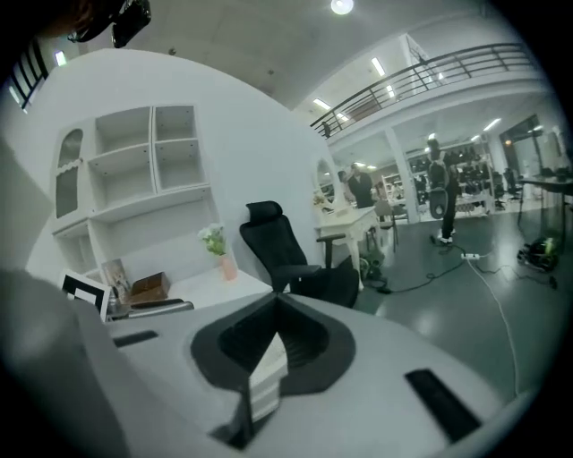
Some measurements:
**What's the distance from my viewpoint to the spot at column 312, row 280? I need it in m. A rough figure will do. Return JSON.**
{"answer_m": 0.94}

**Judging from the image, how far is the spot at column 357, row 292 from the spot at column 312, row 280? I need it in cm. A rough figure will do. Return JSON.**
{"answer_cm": 32}

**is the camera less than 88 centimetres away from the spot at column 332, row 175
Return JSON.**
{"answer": false}

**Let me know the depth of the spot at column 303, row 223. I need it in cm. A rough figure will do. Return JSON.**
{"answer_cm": 138}

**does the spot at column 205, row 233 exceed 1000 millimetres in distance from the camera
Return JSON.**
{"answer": false}

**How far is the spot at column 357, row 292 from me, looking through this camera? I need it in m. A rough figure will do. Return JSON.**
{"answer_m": 0.74}

